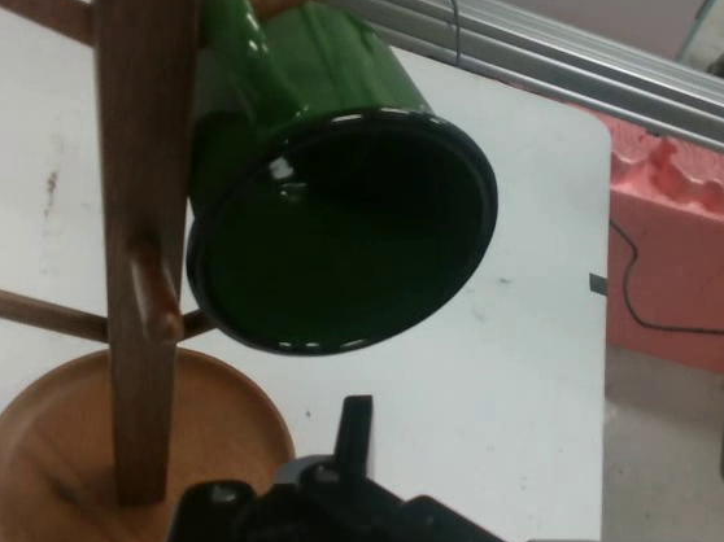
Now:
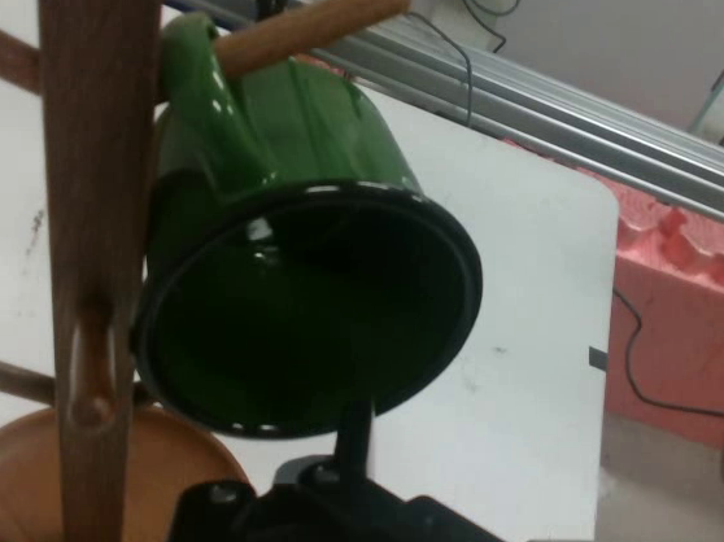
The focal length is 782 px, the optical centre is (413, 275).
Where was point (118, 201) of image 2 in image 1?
[165, 141]
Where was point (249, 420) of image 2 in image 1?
[295, 339]
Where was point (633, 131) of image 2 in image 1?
[622, 63]
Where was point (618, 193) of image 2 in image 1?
[609, 127]
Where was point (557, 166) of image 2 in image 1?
[548, 103]
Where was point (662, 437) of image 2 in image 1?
[661, 365]
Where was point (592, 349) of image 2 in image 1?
[592, 275]
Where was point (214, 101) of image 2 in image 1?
[251, 41]
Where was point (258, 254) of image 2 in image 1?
[283, 192]
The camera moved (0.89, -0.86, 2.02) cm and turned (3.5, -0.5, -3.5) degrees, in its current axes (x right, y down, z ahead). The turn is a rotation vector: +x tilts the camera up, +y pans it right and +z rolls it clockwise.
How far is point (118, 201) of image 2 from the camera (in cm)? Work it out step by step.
Same point in image 1: (165, 141)
Lens distortion: small
With the camera's turn undone = (165, 141) rotated by (-3.5, 0.5, 3.5) degrees = (182, 176)
Shift in x = 182 − 118 = 64 px
Pixels from centre = 182 − 413 = -231 px
Depth = (focal length × move right − pixels from centre × move ahead) / shift = (782 × 0.89 − (-231) × 2.02) / 64 = (695.98 − (-466.62)) / 64 = 1162.6 / 64 = 18.2 cm
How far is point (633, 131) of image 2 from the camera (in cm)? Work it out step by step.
Same point in image 1: (622, 63)
Lens distortion: small
With the camera's turn undone = (622, 63) rotated by (-3.5, 0.5, 3.5) degrees = (637, 126)
Shift in y = 126 − 131 = -5 px, too small to triangulate
Depth ≈ 84.4 cm
